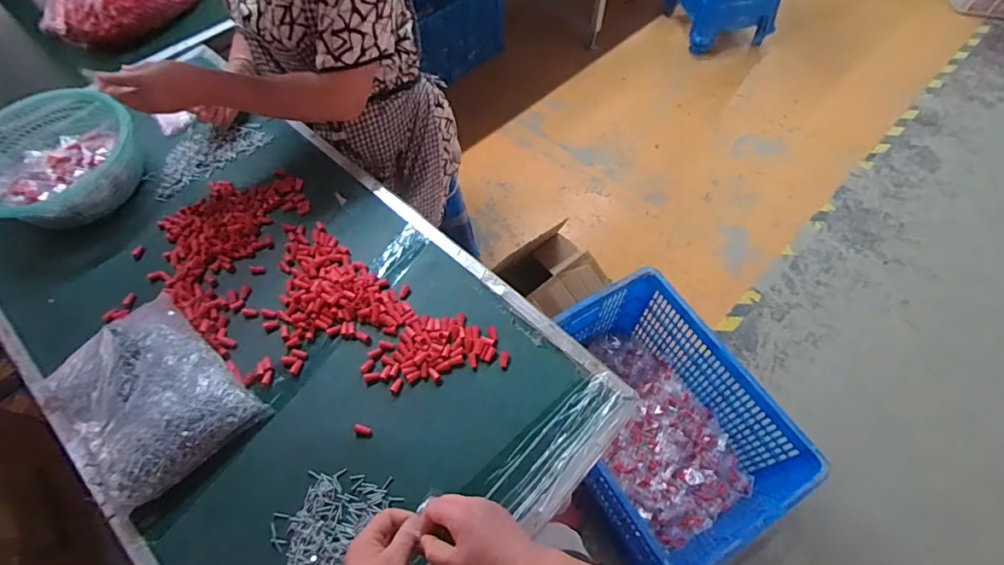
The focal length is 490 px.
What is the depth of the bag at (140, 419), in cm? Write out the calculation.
Edges: (78, 468), (224, 360)
Physical span ≈ 25.0 cm
Span in pixels = sqrt((224 - 78)^2 + (468 - 360)^2) = 182 px
Distance = focal length * physical span / span in pixels = 490 * 25.0 / 182 = 67.3 cm
